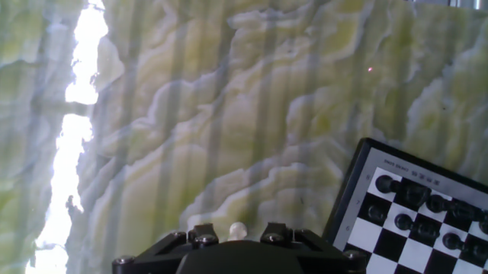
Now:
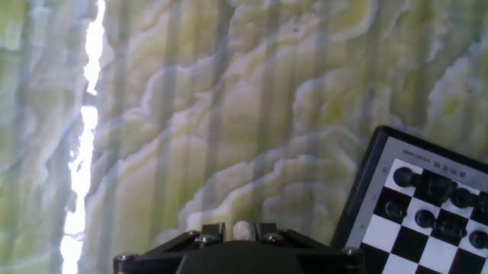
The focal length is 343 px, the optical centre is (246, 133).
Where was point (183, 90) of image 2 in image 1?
[187, 102]
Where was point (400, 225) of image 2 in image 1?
[381, 227]
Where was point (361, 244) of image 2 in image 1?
[347, 245]
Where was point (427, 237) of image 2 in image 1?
[405, 238]
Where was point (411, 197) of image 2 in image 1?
[391, 202]
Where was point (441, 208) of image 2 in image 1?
[418, 213]
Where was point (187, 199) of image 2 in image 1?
[188, 202]
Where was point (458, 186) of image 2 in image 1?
[432, 193]
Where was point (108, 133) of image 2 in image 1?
[116, 140]
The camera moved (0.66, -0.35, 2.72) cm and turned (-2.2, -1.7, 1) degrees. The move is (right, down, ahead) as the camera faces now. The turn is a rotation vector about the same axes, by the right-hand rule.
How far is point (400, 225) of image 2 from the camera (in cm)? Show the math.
Match in image 1: (381, 227)
Lens distortion: small
Without the rotation = (381, 227) rotated by (2.2, 1.7, -1) degrees = (393, 212)
Parallax in y = 212 − 225 = -13 px
Pixels from centre = 212 − 133 = 79 px
Depth = (focal length × move down − pixels from centre × move ahead) ÷ parallax = (343 × (-0.35) − 79 × 2.72) ÷ (-13) = (-120.05 − 214.88) ÷ (-13) = -334.93 ÷ (-13) = 25.8 cm
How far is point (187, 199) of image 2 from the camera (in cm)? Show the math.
Match in image 1: (188, 202)
Lens distortion: small
Without the rotation = (188, 202) rotated by (2.2, 1.7, -1) degrees = (200, 189)
Parallax in x = 200 − 187 = 13 px
Pixels from centre = 200 − 246 = -46 px
Depth = (focal length × move right − pixels from centre × move ahead) ÷ parallax = (343 × 0.66 − (-46) × 2.72) ÷ 13 = (226.38 − (-125.12)) ÷ 13 = 351.5 ÷ 13 = 27.0 cm
